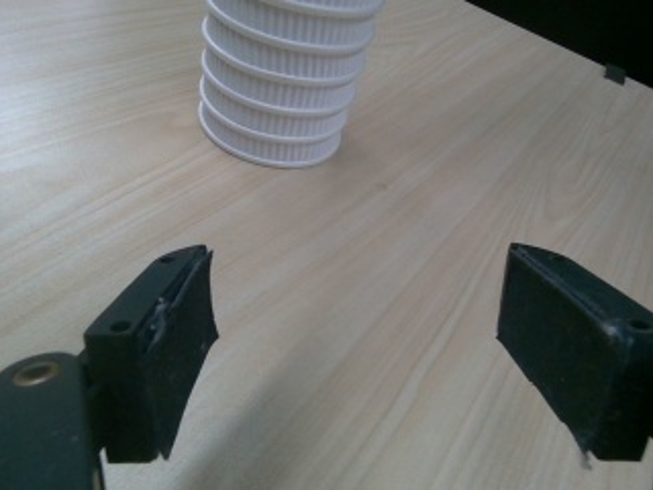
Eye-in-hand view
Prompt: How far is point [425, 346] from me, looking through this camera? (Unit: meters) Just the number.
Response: 0.170

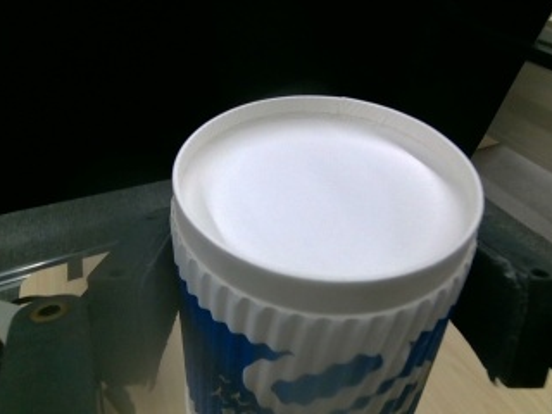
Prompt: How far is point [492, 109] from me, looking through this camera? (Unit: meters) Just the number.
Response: 1.350

